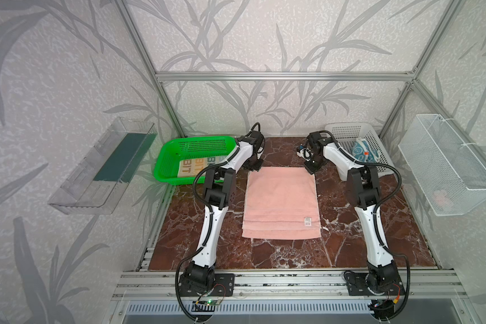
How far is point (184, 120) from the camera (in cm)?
118.6
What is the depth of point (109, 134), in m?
0.721
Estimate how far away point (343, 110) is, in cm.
114.9
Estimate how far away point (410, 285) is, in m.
0.733
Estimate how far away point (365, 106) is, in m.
1.134
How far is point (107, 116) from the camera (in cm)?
72.1
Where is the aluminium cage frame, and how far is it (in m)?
(162, 78), 0.955 m
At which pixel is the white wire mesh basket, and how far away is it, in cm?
(448, 188), 78.5 cm
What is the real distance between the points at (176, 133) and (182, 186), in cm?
35.0
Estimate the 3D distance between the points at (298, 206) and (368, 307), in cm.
42.9
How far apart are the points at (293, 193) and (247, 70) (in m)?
0.618
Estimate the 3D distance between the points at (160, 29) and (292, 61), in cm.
55.4
